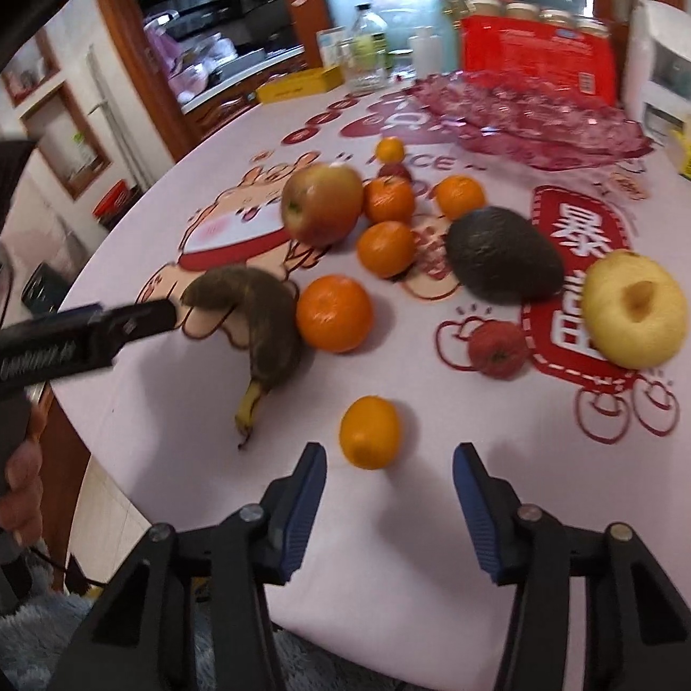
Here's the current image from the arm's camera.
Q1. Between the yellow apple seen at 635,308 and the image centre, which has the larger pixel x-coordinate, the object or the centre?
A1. the object

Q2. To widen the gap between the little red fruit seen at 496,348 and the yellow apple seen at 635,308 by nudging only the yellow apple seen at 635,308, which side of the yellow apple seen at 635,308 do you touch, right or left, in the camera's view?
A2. left

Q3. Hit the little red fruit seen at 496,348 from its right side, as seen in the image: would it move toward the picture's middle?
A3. yes

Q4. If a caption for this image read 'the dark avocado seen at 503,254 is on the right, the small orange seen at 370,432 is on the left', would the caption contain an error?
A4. no

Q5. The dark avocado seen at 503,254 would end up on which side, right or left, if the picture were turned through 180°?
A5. left

